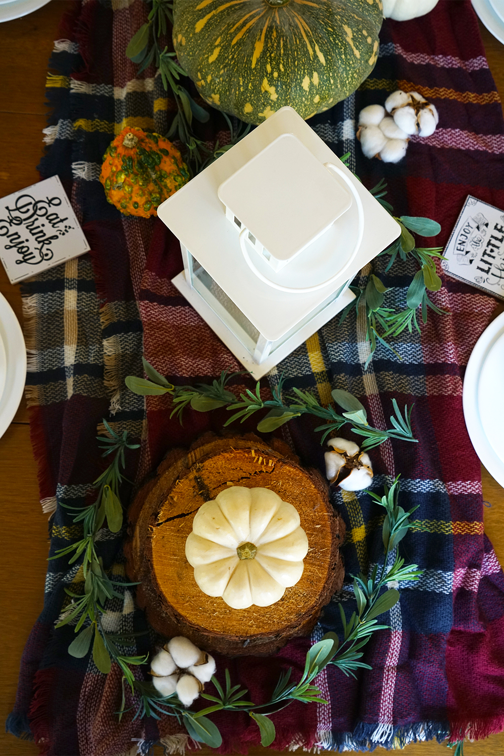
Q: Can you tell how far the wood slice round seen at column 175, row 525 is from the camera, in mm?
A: 829 mm.
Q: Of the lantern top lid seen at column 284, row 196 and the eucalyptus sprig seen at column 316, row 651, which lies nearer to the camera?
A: The lantern top lid.
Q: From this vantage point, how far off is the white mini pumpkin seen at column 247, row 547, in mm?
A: 800 mm.
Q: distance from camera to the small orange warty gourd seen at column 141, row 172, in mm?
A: 892 mm.
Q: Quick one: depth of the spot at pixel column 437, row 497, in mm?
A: 943 mm.
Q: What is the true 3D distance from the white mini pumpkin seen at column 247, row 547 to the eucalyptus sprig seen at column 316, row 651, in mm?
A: 139 mm.
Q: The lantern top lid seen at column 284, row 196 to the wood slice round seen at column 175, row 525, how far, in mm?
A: 379 mm.
